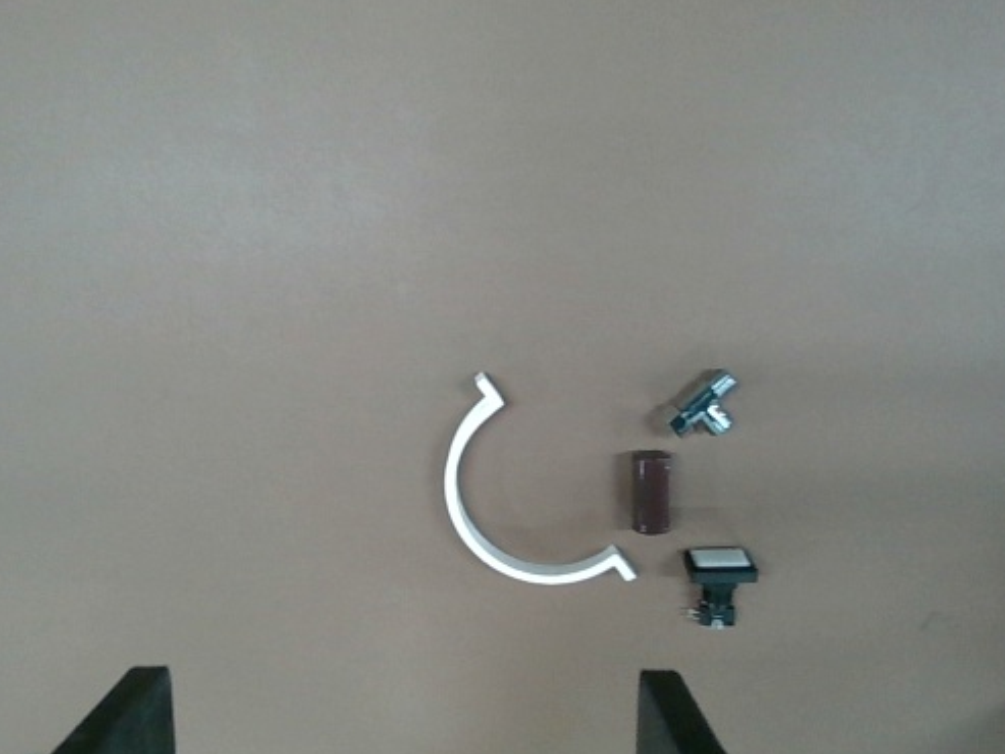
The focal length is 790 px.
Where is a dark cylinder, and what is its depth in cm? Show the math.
Pixel: (649, 467)
Edge pixels: (652, 451), (652, 534)
Size in pixels = 534 - 451 = 83 px
Real size ~ 6.5 cm
Distance from the camera = focal length * real size / size in pixels = 790 * 6.5 / 83 = 61.9 cm
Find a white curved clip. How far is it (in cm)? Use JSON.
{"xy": [492, 402], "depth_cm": 60.8}
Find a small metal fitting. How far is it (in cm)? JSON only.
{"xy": [696, 406], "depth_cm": 59.6}
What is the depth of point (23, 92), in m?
0.602
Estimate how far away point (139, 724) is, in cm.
13.7
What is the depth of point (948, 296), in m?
0.585
